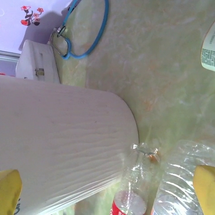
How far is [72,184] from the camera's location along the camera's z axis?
0.787 ft

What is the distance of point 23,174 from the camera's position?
193 mm

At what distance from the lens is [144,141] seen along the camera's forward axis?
34.3 centimetres

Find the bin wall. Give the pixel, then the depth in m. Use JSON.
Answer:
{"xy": [48, 143], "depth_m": 0.219}

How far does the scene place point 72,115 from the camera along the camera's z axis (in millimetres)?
258

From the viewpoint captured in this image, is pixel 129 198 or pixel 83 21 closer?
pixel 129 198

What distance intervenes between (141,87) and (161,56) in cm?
6.9

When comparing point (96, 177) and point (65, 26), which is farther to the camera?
point (65, 26)

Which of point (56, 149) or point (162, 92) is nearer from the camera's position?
point (56, 149)

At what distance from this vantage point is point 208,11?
253 millimetres

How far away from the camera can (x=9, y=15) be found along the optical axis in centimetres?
57.2

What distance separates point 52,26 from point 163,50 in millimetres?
503

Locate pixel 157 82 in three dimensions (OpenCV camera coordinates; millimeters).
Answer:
(92, -46, 319)

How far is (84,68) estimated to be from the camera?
0.506 metres

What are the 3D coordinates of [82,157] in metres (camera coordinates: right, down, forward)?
(-0.036, 0.073, 0.252)

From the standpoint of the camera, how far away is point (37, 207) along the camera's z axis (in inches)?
8.24

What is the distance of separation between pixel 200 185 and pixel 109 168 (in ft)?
0.713

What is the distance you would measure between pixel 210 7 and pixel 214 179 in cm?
26.7
